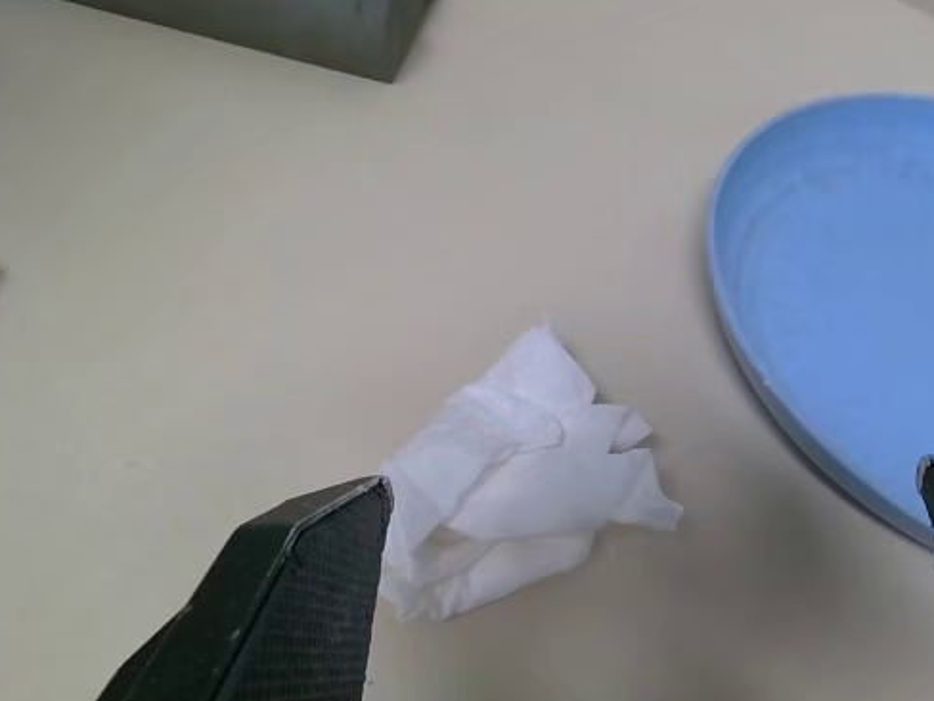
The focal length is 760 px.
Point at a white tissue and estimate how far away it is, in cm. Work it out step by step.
Location: (508, 483)
Opposite edges: (466, 387), (542, 578)
Span in pixels = √((542 − 466)² + (578 − 387)²) = 206 px
Actual span ≈ 5.0 cm
Distance from the camera = focal length × actual span ÷ span in pixels = 760 × 5.0 ÷ 206 = 18.4 cm
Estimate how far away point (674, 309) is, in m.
0.23
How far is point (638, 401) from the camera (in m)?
0.20
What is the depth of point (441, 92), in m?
0.27
